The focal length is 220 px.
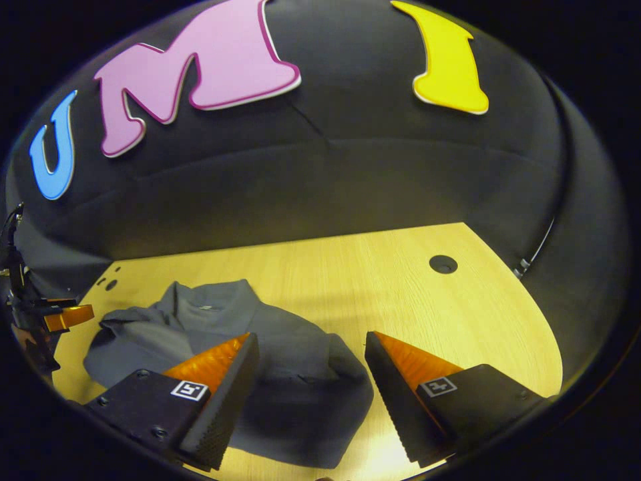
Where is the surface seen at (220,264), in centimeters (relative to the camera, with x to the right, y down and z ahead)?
(-22.8, 6.3, 45.0)

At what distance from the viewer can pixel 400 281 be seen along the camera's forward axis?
0.348 m

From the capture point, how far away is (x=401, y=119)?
0.855 feet

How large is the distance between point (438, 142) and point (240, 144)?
0.323 meters

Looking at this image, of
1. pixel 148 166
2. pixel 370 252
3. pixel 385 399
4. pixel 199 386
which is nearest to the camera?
pixel 199 386

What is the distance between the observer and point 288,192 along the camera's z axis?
1.139ft

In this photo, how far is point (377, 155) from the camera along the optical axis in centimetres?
31.0

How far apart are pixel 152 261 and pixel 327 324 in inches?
21.86

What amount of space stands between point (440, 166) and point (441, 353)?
0.352 meters

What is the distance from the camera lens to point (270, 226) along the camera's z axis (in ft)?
1.326

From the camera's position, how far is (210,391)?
0.063 metres

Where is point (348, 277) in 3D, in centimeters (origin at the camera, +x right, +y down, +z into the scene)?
(5.0, 7.5, 37.4)

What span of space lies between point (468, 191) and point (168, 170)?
591 millimetres

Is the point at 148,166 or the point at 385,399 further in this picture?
the point at 148,166

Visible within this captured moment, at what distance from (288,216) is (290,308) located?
187mm

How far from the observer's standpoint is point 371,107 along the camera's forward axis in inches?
9.60

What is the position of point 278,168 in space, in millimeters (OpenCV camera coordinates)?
(-63, -127, 308)

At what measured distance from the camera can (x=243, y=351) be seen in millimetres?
109

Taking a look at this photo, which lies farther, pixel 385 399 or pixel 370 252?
pixel 370 252

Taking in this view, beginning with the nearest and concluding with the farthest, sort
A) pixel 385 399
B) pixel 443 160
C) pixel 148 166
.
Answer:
1. pixel 385 399
2. pixel 148 166
3. pixel 443 160

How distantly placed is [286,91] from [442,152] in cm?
28.2

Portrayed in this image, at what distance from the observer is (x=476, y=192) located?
385 mm
